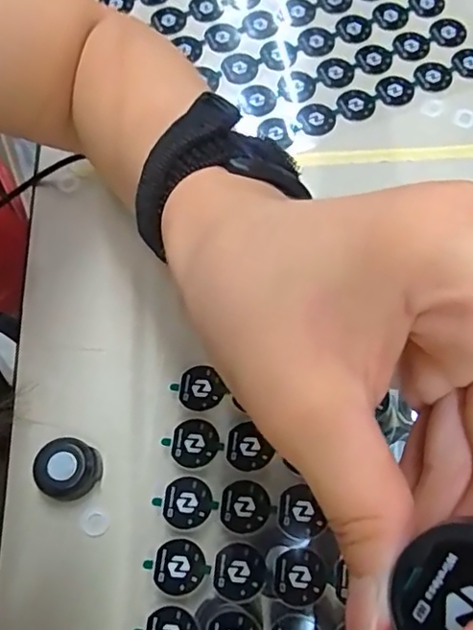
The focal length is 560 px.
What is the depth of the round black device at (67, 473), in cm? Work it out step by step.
Opposite edges: (32, 469), (103, 469)
Physical size ~ 3.5 cm
Size in the image = 103 - 32 = 71 px
Depth = focal length * physical size / size in the image = 560 * 3.5 / 71 = 27.6 cm
